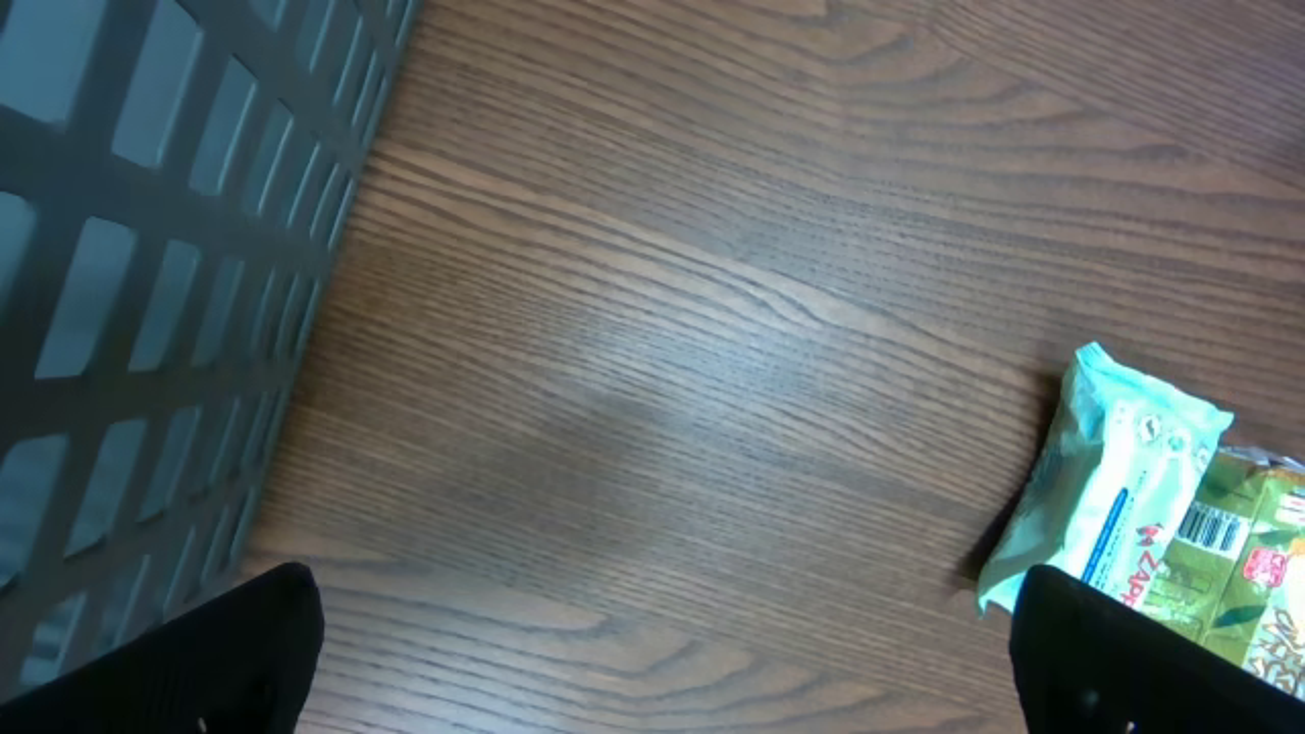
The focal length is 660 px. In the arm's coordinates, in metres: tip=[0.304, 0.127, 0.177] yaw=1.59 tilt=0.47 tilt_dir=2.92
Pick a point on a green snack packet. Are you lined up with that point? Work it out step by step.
Green snack packet: pixel (1226, 598)
Where the gripper would land: (599, 447)
Gap right in the picture ≈ 0.300 m
Gap up in the picture ≈ -0.074 m
Picture right, in the arm's axes = (cos(yaw), sin(yaw)) = (cos(1.59), sin(1.59)) = (-0.019, 1.000)
Picture up, in the arm's axes = (-sin(yaw), cos(yaw)) = (-1.000, -0.019)
Move = gap right · picture right + gap up · picture up = 0.300 · (-0.019, 1.000) + (-0.074) · (-1.000, -0.019) = (0.068, 0.301) m
Target = tip + move = (0.304, 0.127) + (0.068, 0.301) = (0.372, 0.428) m
Distance to move = √(0.068² + 0.301²) = 0.309 m
Lined up (within 0.02 m)? 0.309 ≥ 0.02, so no
